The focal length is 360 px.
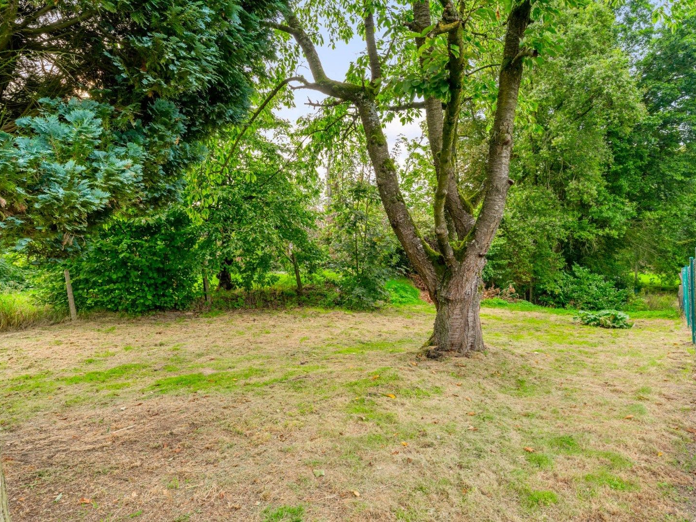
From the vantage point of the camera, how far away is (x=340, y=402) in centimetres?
344

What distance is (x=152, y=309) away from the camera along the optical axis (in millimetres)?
8439

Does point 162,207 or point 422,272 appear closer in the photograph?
point 162,207

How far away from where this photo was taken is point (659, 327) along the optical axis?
7758mm

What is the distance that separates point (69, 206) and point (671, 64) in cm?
1801

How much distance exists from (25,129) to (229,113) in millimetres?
1569

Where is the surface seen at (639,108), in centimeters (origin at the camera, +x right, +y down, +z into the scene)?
(884, -462, 1062)

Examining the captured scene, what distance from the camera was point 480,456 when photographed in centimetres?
258

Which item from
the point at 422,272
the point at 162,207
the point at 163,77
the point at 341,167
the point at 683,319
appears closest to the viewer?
the point at 163,77

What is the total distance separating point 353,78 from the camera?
230 inches

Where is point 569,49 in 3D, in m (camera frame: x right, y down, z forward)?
(7.24, -6.93, 11.57)

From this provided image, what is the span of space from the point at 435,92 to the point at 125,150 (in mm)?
2488

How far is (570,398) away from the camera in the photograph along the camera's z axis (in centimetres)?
362

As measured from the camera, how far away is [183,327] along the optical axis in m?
7.42

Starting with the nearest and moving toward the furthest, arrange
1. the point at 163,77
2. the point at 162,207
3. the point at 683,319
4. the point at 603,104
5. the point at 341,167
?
1. the point at 163,77
2. the point at 162,207
3. the point at 341,167
4. the point at 683,319
5. the point at 603,104

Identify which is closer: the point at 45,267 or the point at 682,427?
the point at 682,427

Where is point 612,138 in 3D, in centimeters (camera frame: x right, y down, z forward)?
(991, -458, 1317)

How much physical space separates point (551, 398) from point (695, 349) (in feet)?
13.0

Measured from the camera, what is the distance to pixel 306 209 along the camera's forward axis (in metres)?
9.70

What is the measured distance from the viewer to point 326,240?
9909 mm

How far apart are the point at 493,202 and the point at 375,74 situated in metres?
2.41

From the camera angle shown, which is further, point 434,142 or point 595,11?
point 595,11

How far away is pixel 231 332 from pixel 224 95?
464 cm
